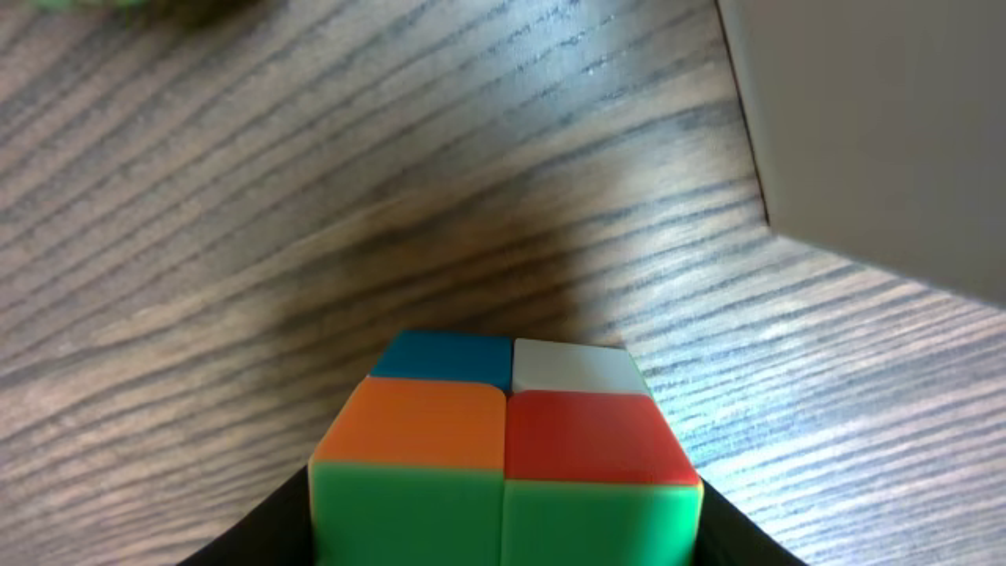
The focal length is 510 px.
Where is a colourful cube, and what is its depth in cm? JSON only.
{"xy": [469, 478], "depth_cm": 6.3}
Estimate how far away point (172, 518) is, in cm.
12.6
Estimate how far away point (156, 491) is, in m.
0.12
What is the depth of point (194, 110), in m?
0.10
